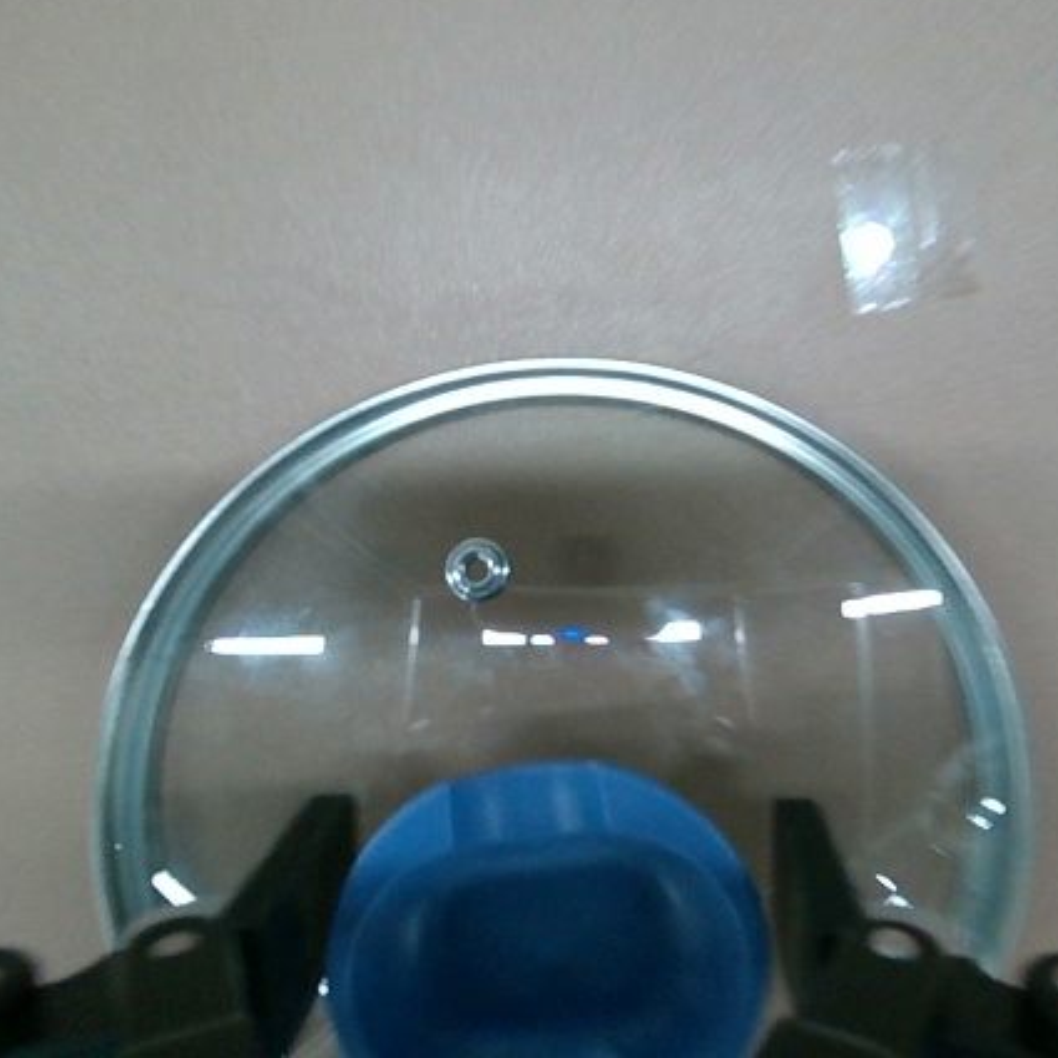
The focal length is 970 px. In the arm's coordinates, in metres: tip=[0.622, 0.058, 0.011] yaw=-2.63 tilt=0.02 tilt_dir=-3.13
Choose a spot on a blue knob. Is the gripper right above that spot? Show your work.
Blue knob: pixel (551, 914)
Spot straight below the gripper: (564, 836)
Offset right in the image ≈ 0.000 m
Offset up in the image ≈ 0.006 m (measured in the arm's xy plane; from this camera angle, the point appears below the landing spot)
Image right, in the arm's axes = (cos(yaw), sin(yaw)) = (cos(-2.63), sin(-2.63)) = (-0.872, -0.490)
Image up, in the arm's axes = (-sin(yaw), cos(yaw)) = (0.490, -0.872)
Move = offset right * image right + offset up * image up = 0.000 * (-0.872, -0.490) + 0.006 * (0.490, -0.872) = (0.003, -0.005) m
New position = tip + move = (0.622, 0.058) + (0.003, -0.005) = (0.625, 0.053) m
Length of the move = sqrt(0.003^2 + (-0.005)^2) = 0.006 m
Lined up (within 0.02 m)? 0.006 < 0.02, so yes
